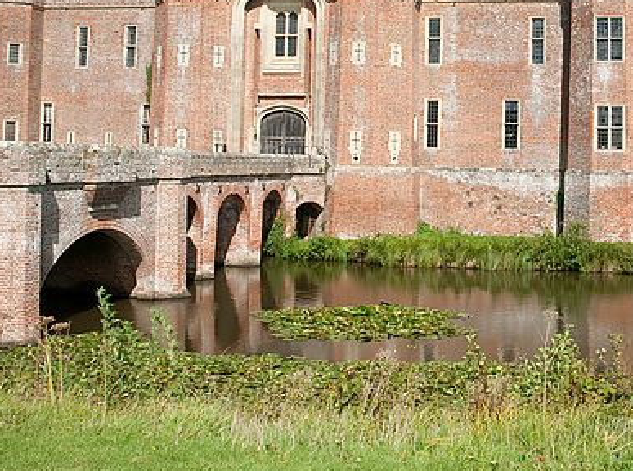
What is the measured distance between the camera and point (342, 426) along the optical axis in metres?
8.98

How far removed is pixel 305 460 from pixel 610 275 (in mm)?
21646

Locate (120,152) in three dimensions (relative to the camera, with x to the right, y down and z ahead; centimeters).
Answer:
(-426, -185, 2152)

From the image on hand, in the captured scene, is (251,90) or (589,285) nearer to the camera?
(589,285)

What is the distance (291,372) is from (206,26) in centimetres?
2298

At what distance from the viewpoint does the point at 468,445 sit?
318 inches

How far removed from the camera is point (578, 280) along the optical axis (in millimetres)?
26817

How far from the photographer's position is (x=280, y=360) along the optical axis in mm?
15168

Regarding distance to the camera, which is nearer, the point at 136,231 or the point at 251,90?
the point at 136,231

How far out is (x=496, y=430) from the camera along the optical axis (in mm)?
8614

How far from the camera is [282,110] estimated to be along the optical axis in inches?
1408

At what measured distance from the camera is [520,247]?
1153 inches

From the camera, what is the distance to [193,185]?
84.4ft

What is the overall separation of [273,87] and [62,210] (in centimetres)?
1704

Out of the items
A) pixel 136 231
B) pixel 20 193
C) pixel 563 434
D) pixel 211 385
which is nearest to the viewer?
pixel 563 434

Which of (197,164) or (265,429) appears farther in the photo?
(197,164)

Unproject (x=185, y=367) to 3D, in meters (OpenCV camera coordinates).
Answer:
(-1.73, 1.75, 13.38)

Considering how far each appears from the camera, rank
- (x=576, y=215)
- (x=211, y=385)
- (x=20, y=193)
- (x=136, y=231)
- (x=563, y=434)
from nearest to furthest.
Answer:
(x=563, y=434)
(x=211, y=385)
(x=20, y=193)
(x=136, y=231)
(x=576, y=215)

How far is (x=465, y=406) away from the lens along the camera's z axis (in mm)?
10447

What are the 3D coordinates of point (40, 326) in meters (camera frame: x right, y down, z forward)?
(-4.89, 1.58, 18.10)

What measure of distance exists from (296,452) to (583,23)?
26.1m

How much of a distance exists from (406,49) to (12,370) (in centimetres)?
2241

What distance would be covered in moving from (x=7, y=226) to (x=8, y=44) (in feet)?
73.4
